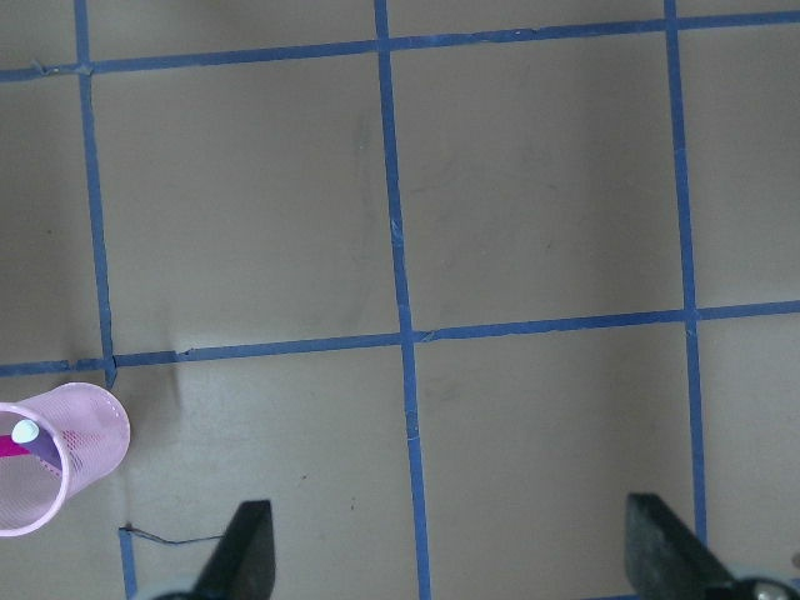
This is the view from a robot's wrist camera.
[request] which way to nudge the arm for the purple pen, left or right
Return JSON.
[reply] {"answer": "left"}
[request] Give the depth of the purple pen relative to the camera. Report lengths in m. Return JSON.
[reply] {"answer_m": 0.365}
